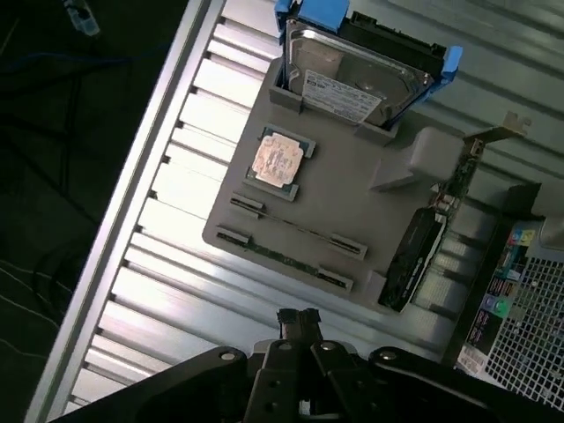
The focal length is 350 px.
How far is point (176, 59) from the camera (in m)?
0.365
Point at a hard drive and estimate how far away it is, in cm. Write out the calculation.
Pixel: (361, 70)
Edges: (283, 43), (429, 93)
Apparent size = √((429 - 283)² + (93 - 43)²) = 154 px
Physical size ≈ 10.5 cm
Distance from the camera = focal length · physical size / apparent size = 350 · 10.5 / 154 = 23.9 cm
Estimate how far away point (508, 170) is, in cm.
36.1
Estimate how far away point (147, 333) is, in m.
0.371
